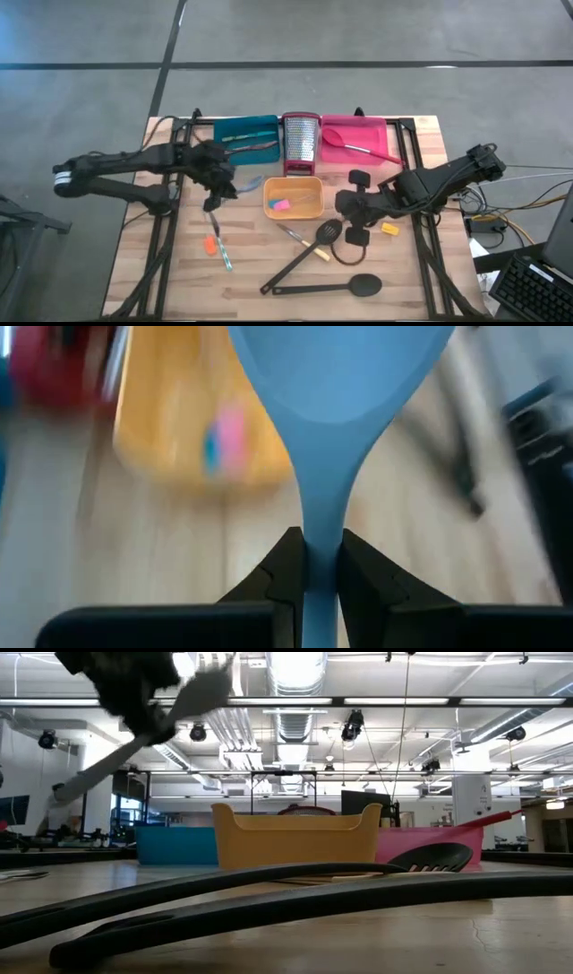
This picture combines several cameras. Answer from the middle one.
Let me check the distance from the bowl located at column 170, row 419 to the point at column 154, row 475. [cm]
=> Around 5.6 cm, point to point.
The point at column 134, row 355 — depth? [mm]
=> 225 mm, roughly.
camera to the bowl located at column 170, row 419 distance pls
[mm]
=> Roughly 290 mm.
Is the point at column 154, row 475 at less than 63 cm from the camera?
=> yep
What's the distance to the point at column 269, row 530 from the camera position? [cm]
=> Close to 28.3 cm.
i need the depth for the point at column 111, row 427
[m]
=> The point at column 111, row 427 sits about 0.279 m away.
